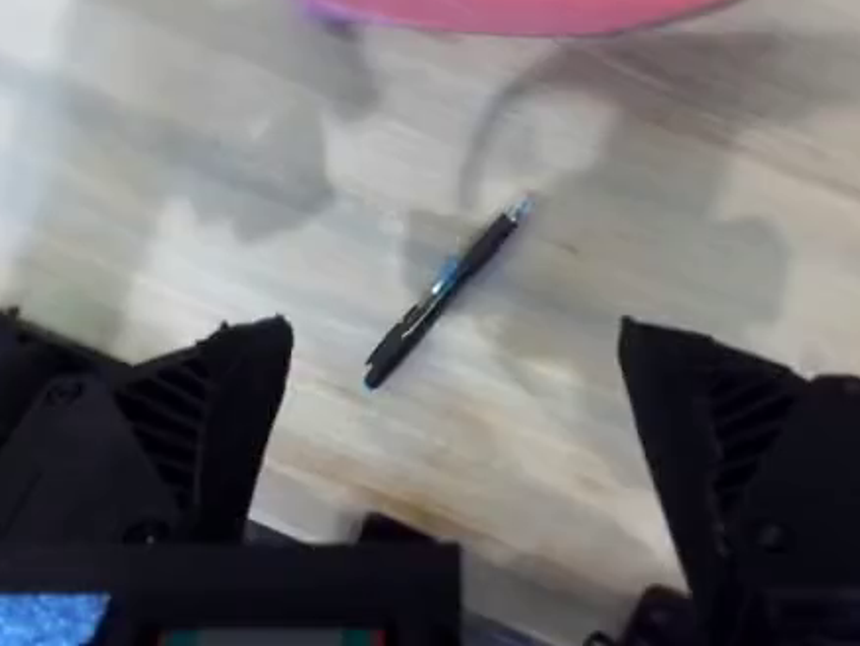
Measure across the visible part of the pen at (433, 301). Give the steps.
Real size ~ 13.8 cm
Endpoints: (365, 380), (524, 197)
Size in the image = sqrt((524 - 365)**2 + (380 - 197)**2) = 242 px
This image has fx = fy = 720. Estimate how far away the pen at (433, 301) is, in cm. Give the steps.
Depth = focal length * real size / size in the image = 720 * 13.8 / 242 = 41.1 cm
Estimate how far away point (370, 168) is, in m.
0.388
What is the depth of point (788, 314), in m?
0.372
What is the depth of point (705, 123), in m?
0.353
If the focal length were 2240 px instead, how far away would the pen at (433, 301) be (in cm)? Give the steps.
Depth = focal length * real size / size in the image = 2240 * 13.8 / 242 = 127.7 cm
